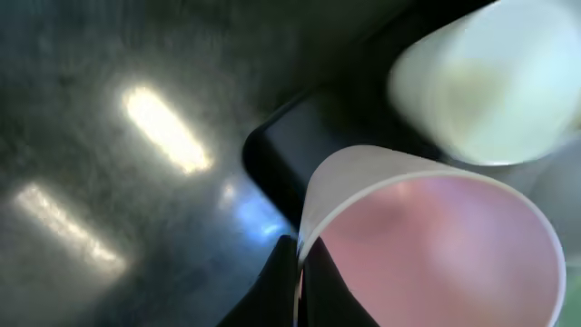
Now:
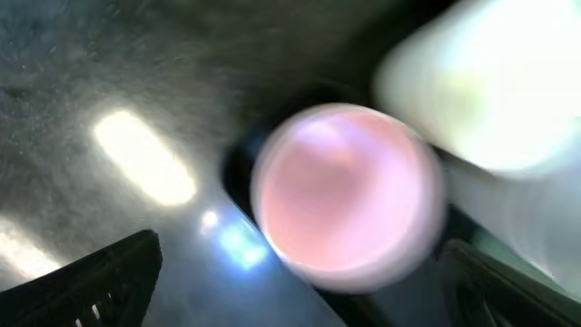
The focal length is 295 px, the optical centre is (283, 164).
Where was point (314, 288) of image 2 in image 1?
hidden
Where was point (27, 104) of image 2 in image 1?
[74, 91]
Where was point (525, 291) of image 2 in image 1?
on the gripper
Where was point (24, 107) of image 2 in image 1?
[71, 93]
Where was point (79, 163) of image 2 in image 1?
[118, 143]
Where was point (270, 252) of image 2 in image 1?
[283, 224]
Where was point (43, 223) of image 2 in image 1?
[88, 194]
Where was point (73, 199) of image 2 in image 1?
[113, 174]
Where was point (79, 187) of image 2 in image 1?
[118, 164]
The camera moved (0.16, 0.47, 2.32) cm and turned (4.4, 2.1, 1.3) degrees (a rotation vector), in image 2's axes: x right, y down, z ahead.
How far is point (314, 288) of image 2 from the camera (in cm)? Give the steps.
In image 1: hidden, so can't triangulate
Depth ~ 21.9 cm
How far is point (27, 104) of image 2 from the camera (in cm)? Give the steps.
In image 1: (74, 91)
Lens distortion: small
Without the rotation = (74, 91) rotated by (-4.4, -2.1, -1.3) degrees = (59, 118)
Shift in x = 59 - 27 = 32 px
Pixels from centre = 59 - 283 = -224 px
Depth = (focal length * move right - pixels from centre * move ahead) / shift = (295 * 0.16 - (-224) * 2.32) / 32 = (47.2 - (-519.68)) / 32 = 566.88 / 32 = 17.7 cm
